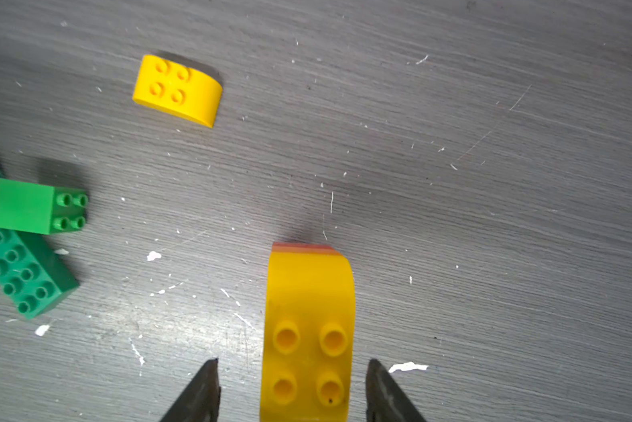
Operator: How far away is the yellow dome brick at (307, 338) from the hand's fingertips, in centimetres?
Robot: 1.4 cm
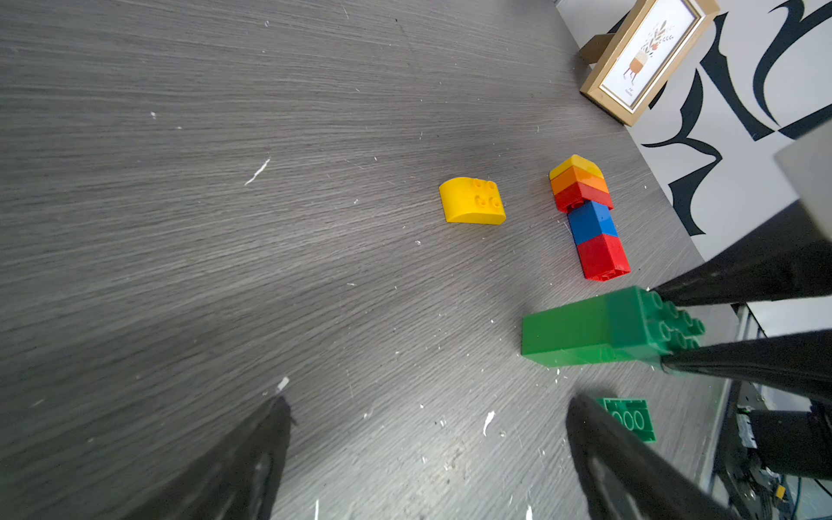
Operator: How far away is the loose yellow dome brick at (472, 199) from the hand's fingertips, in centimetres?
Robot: 17.2 cm
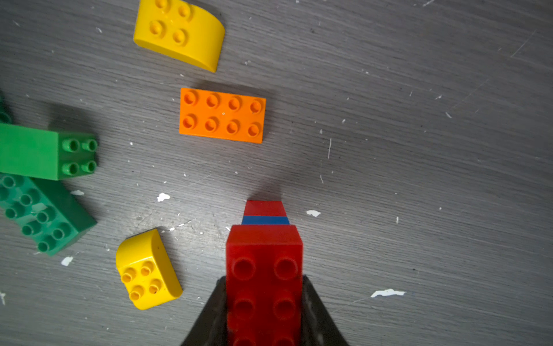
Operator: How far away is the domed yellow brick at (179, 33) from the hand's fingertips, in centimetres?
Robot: 15.7 cm
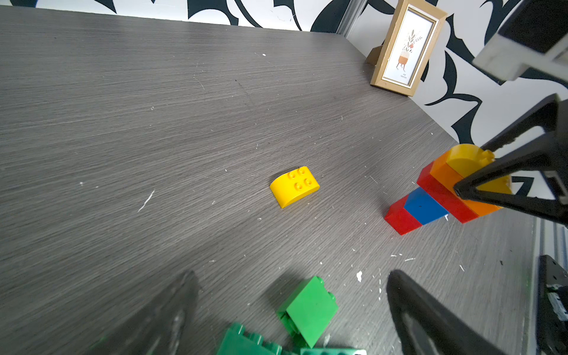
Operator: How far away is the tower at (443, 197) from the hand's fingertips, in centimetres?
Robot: 21.4 cm
